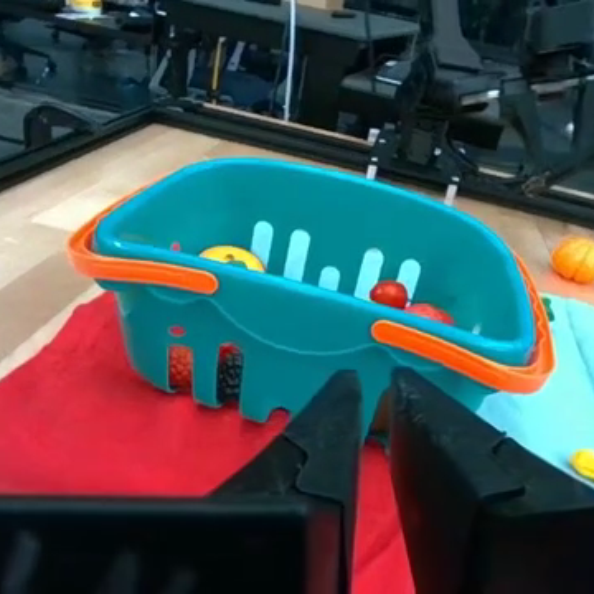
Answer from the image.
Tell me how much farther the gripper must advance to line up with the red cloth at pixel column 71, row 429. Answer in a sentence.
Looking down the gripper's axis, the fingertips are behind the red cloth by 5.1 inches.
Side of the red cloth with respect to the end effector: left or right? Answer in a sentence.
The side of the gripper that the red cloth is on is the left.
If I want the jaws centered on the red cloth vertically in the wrist view, how far up or down do I go? Answer in a sentence.
Aligning the fingers with the red cloth, as seen in the wrist camera, takes a vertical move of 3.7 inches down.
